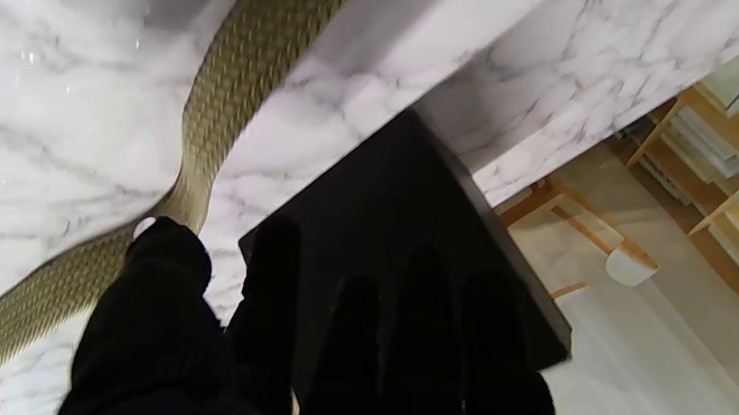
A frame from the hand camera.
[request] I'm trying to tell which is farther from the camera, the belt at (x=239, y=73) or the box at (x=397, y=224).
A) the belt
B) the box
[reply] B
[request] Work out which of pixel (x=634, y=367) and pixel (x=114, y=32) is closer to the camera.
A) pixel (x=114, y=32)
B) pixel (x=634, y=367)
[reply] A
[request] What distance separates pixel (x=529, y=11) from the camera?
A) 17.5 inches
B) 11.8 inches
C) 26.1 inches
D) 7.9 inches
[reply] D
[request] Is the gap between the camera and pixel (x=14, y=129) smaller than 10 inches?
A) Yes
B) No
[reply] A
